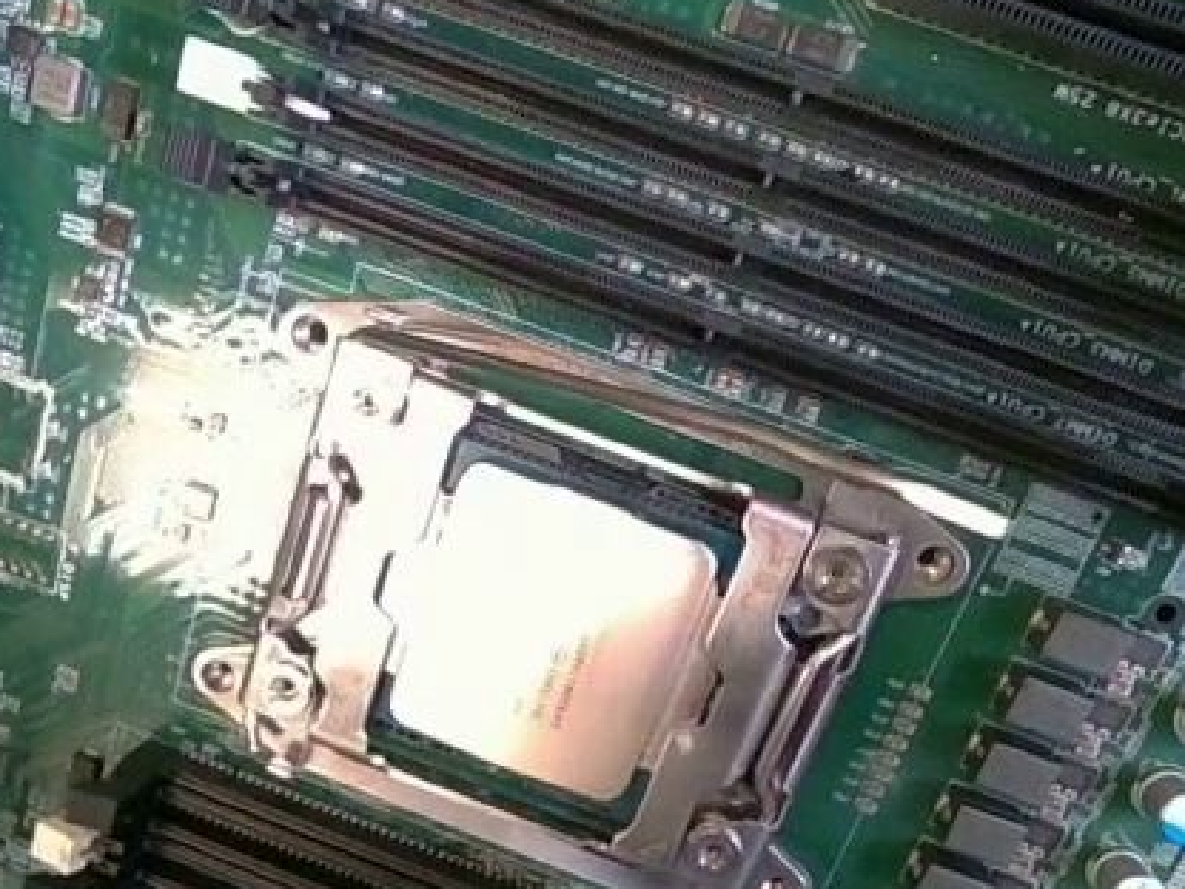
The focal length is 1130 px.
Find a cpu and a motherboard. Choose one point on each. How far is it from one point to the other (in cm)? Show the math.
Cpu: pixel (542, 625), depth ≈ 15.9 cm
Motherboard: pixel (160, 383), depth ≈ 16.7 cm
Offset across the image ≈ 6.7 cm
Depth offset = 16.7 − 15.9 = 0.8 cm
Total distance = √(offset across the image² + depth offset²) = √(6.7² + 0.8²) = 6.7 cm
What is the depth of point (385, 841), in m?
0.182
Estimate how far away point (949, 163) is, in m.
0.139
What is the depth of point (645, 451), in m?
0.155
